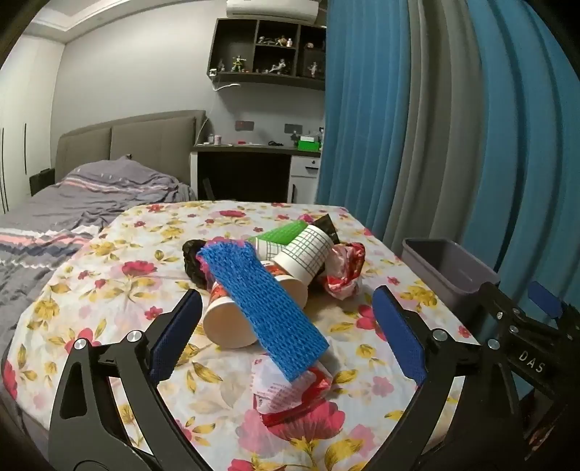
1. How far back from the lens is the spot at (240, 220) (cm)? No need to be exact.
Somewhere near 62 cm.
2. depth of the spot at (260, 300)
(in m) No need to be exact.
Depth: 0.23 m.
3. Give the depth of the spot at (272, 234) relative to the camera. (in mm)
That's 402 mm.
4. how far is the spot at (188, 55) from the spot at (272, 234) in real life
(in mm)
Estimated: 2141 mm.
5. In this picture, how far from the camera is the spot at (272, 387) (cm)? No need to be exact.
16 cm from the camera.
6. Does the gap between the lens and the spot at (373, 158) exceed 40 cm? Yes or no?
yes
